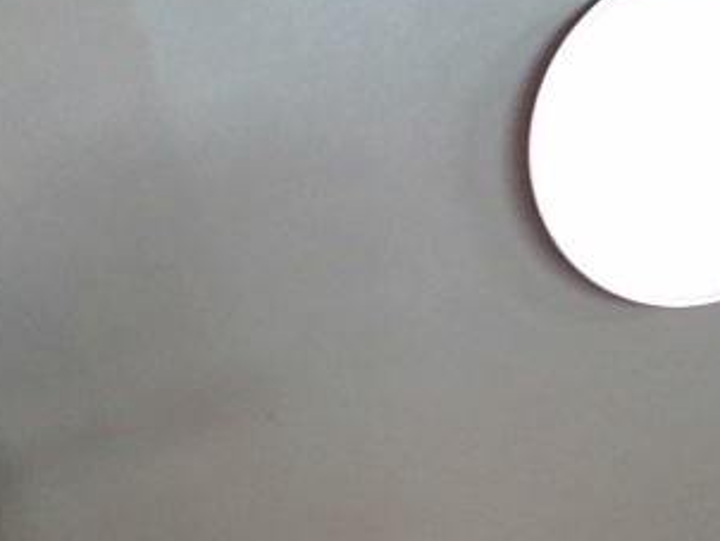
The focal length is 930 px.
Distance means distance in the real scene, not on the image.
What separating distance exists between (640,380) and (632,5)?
8.96 inches

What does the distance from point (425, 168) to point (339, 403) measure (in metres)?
0.154

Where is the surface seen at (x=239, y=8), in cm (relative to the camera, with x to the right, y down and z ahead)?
(-6.7, -14.3, 52.1)

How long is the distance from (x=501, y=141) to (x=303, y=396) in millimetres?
194

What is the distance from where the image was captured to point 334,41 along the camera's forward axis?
53.0 cm

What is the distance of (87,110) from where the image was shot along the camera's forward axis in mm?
521

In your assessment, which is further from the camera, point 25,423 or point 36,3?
point 25,423

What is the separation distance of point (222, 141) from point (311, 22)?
8.2 cm

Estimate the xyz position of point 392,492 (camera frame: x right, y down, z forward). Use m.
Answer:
(0.021, 0.144, 0.589)

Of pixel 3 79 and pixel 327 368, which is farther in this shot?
pixel 327 368

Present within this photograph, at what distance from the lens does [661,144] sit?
0.559 meters

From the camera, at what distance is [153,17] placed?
1.695ft

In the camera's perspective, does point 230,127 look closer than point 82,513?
Yes

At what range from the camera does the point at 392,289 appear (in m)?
0.562

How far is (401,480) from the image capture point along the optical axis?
0.588m

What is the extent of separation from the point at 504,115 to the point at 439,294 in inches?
4.39

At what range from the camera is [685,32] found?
0.547 metres

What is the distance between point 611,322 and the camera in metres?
0.583

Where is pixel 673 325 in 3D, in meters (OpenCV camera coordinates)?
(0.198, 0.036, 0.588)

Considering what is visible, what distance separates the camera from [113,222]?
1.755ft

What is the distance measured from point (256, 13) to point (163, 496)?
29.7 cm
